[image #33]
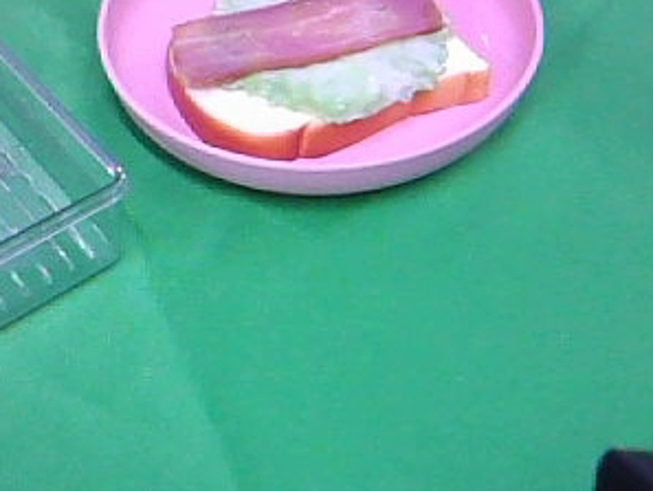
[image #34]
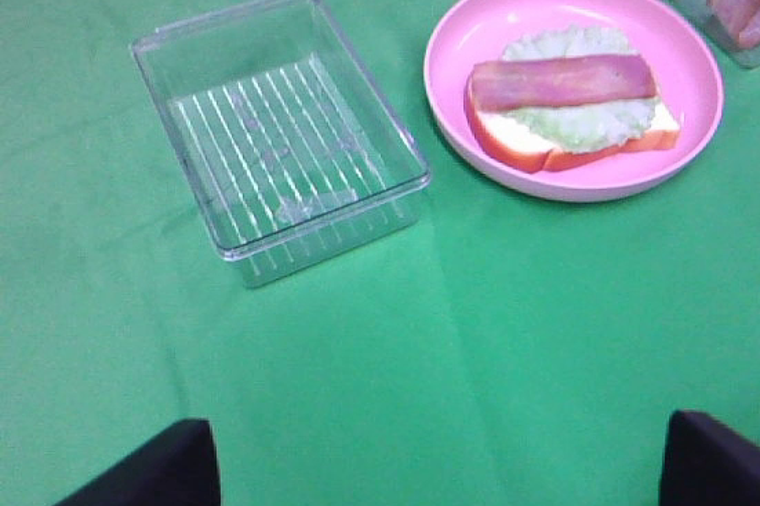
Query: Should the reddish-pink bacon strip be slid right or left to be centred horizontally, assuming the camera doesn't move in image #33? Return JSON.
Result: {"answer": "right"}
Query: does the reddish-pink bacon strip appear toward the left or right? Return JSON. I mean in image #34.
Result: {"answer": "right"}
